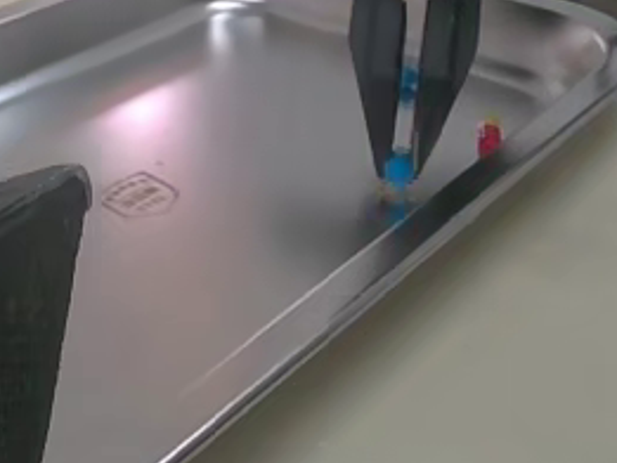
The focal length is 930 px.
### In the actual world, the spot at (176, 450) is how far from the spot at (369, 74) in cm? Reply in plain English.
About 13.7 centimeters apart.

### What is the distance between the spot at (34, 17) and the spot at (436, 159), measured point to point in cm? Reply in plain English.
16.6 centimeters or so.

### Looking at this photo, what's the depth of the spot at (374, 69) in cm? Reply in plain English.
Roughly 26.6 centimeters from the viewpoint.

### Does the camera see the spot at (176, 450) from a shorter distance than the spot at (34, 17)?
yes

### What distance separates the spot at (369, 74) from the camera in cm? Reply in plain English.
26.7 centimeters, roughly.

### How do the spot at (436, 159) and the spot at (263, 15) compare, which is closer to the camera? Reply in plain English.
Should be the spot at (436, 159).

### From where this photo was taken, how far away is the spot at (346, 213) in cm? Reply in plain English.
28.2 centimeters from the camera.

